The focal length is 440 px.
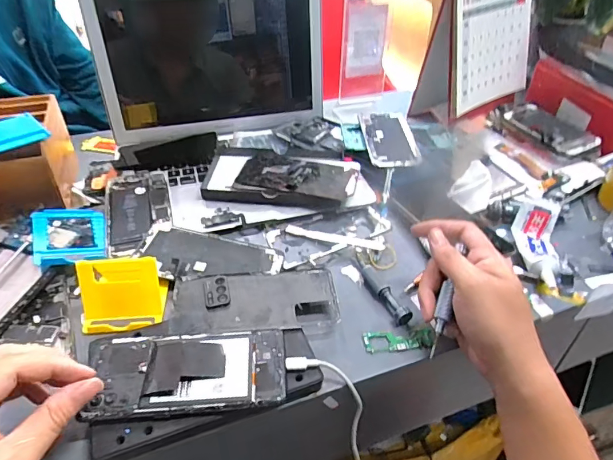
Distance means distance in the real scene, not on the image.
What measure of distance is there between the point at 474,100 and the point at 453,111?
5.6 centimetres

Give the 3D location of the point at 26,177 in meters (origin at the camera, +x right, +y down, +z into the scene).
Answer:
(-0.316, -0.059, 0.504)

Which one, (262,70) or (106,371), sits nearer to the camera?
(106,371)

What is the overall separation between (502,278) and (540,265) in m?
0.135

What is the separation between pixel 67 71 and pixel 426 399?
984 mm

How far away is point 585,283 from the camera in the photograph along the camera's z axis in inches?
18.69

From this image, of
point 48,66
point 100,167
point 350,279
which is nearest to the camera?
point 350,279

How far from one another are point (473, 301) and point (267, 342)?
0.177 meters

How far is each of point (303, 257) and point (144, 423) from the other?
0.763ft

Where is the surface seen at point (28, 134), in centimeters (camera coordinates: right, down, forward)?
(-30.7, -10.6, 49.3)

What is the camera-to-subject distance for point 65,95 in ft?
3.103

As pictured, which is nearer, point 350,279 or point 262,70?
point 350,279

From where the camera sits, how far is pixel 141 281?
1.375 feet

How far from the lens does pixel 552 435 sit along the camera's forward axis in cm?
32.8

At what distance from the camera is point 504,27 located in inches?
28.24

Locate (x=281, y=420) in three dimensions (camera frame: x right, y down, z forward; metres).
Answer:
(-0.042, 0.326, 0.751)

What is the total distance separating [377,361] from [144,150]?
480 millimetres

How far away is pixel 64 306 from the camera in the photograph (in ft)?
1.438

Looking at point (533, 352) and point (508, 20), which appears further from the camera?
point (508, 20)

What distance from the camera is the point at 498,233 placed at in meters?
0.527

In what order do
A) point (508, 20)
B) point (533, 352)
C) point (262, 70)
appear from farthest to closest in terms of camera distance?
point (262, 70) > point (508, 20) > point (533, 352)

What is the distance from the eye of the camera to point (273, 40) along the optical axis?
2.307 m

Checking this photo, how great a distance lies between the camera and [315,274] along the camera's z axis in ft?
1.465
